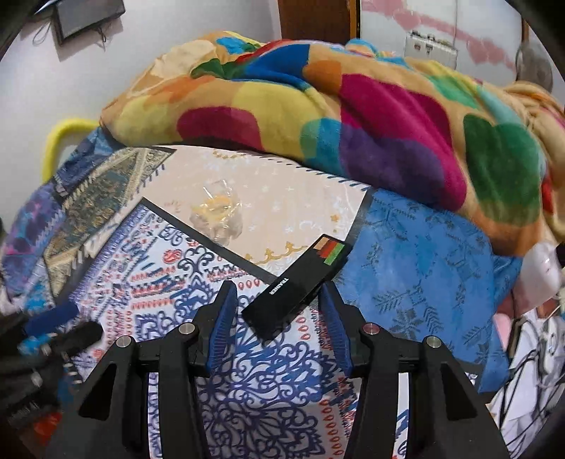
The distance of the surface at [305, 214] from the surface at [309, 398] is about 12.2cm.
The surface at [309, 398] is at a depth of 9.1cm.
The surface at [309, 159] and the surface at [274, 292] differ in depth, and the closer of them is the surface at [274, 292].
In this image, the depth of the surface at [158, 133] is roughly 28.8cm.
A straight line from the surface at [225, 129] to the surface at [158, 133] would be 13.2cm long.
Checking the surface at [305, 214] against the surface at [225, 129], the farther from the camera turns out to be the surface at [225, 129].
